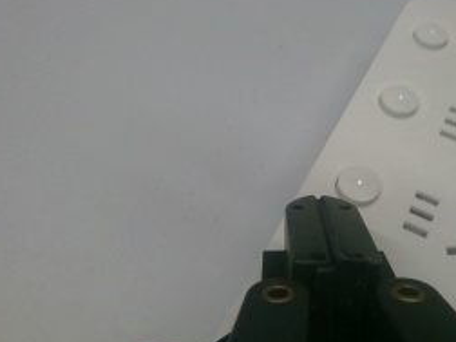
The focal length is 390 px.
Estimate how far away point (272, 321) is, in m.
0.06
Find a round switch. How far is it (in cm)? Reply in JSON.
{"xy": [359, 181], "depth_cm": 13.9}
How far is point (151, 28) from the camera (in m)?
0.22
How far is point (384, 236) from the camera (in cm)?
13.0
